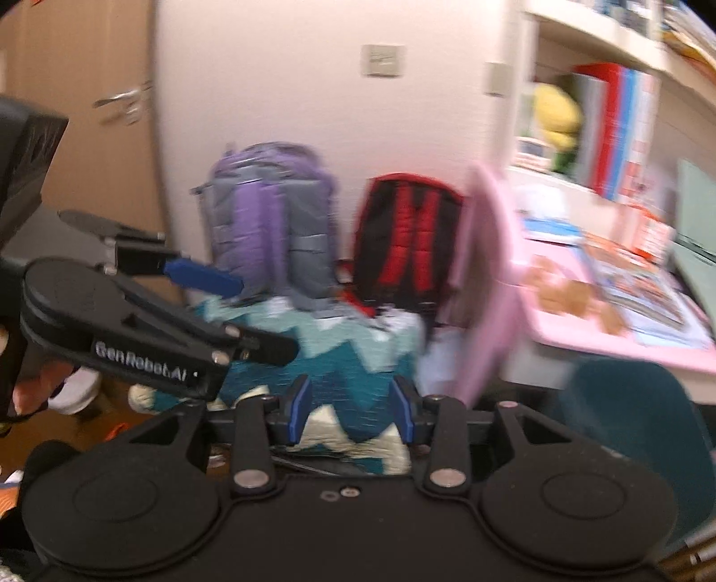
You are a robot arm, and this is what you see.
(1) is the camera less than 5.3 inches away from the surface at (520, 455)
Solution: Yes
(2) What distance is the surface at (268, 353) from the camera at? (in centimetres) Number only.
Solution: 16.2
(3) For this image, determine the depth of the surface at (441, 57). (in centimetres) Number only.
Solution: 61.3
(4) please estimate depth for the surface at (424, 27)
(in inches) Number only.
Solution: 22.6
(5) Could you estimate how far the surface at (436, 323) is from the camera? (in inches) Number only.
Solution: 34.4
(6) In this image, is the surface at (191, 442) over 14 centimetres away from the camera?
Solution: No
